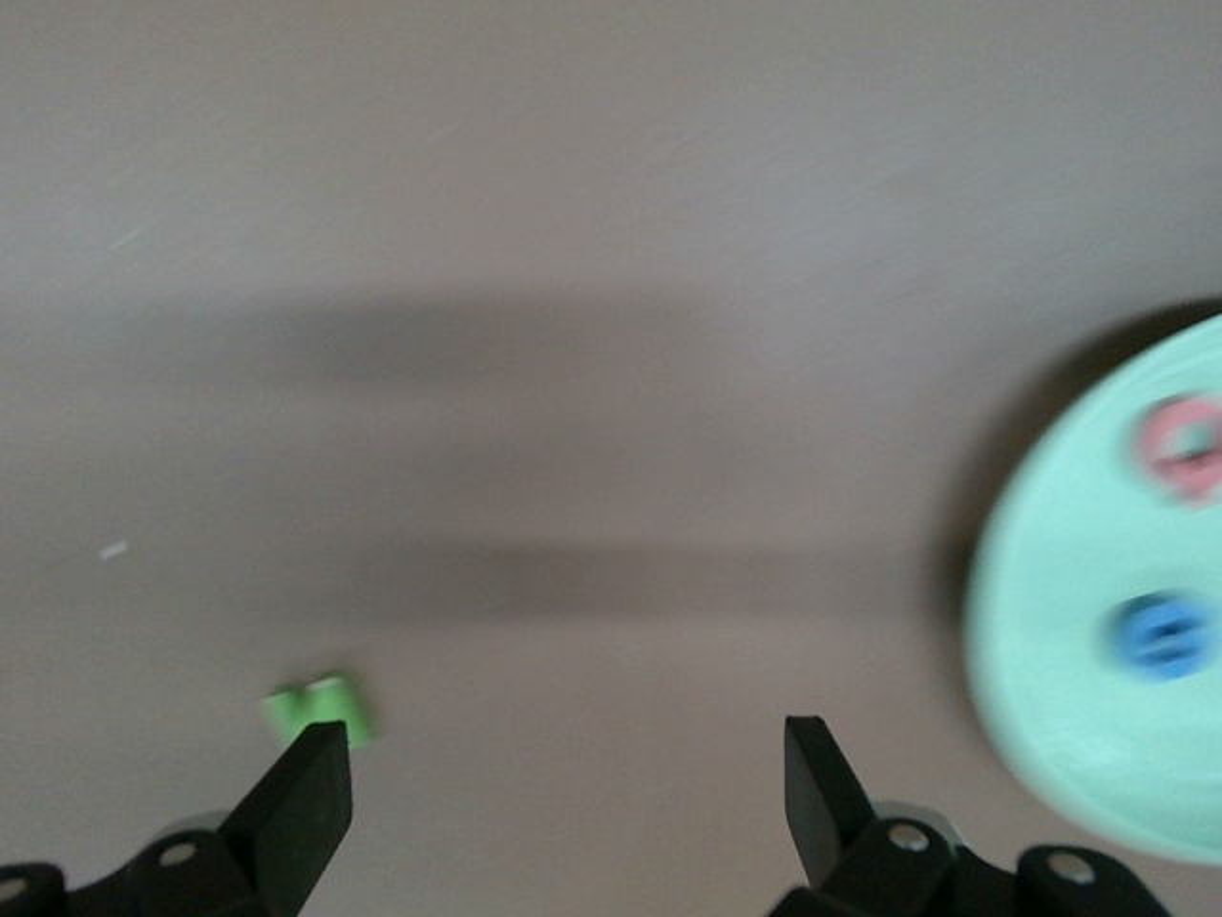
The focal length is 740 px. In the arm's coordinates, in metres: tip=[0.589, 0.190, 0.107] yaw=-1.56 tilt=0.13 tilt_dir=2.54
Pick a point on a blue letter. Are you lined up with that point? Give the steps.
Blue letter: pixel (1159, 635)
Spot straight below the gripper: (605, 558)
Offset right in the image ≈ 0.196 m
Offset up in the image ≈ -0.025 m
Image right, in the arm's axes = (cos(yaw), sin(yaw)) = (cos(-1.56), sin(-1.56)) = (0.011, -1.000)
Image up, in the arm's axes = (-sin(yaw), cos(yaw)) = (1.000, 0.011)
Move = offset right · image right + offset up · image up = 0.196 · (0.011, -1.000) + (-0.025) · (1.000, 0.011) = (-0.023, -0.196) m
Target = tip + move = (0.589, 0.190) + (-0.023, -0.196) = (0.566, -0.006) m
Length of the move = √((-0.023)² + (-0.196)²) = 0.197 m
Lined up (within 0.02 m)? 0.197 ≥ 0.02, so no
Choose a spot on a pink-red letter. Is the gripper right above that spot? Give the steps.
Pink-red letter: pixel (1179, 444)
Spot straight below the gripper: (605, 558)
Offset right in the image ≈ 0.194 m
Offset up in the image ≈ 0.043 m
Image right, in the arm's axes = (cos(yaw), sin(yaw)) = (cos(-1.56), sin(-1.56)) = (0.011, -1.000)
Image up, in the arm's axes = (-sin(yaw), cos(yaw)) = (1.000, 0.011)
Move = offset right · image right + offset up · image up = 0.194 · (0.011, -1.000) + 0.043 · (1.000, 0.011) = (0.045, -0.194) m
Target = tip + move = (0.589, 0.190) + (0.045, -0.194) = (0.634, -0.004) m
Length of the move = √(0.045² + (-0.194)²) = 0.199 m
Lined up (within 0.02 m)? 0.199 ≥ 0.02, so no
